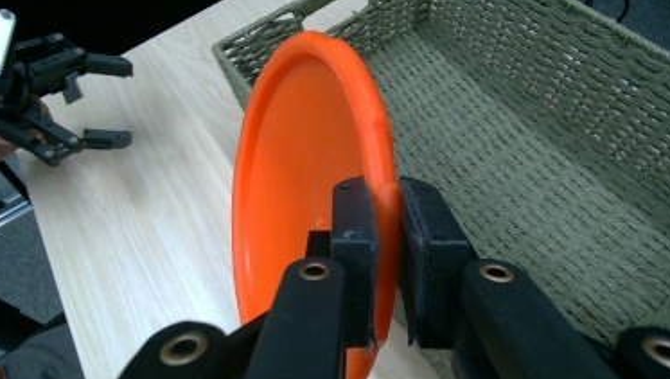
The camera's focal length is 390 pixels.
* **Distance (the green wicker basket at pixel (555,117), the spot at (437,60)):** 14 cm
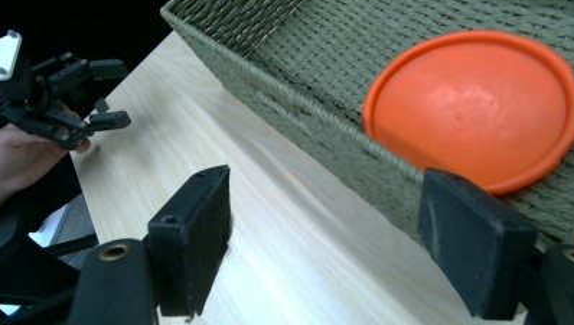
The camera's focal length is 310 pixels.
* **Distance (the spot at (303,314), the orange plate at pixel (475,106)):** 21 cm
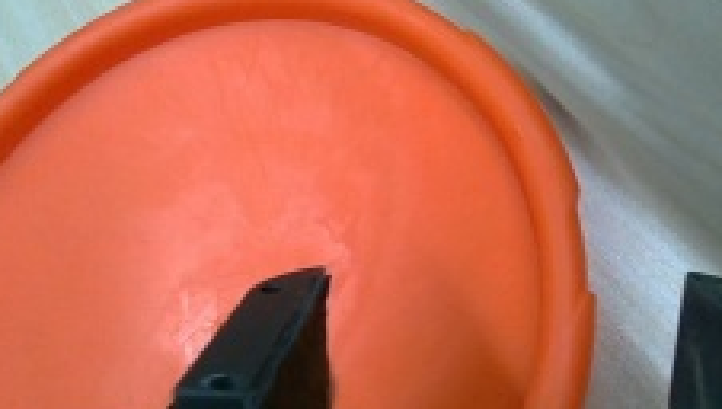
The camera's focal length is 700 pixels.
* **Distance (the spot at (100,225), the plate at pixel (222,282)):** 3 cm
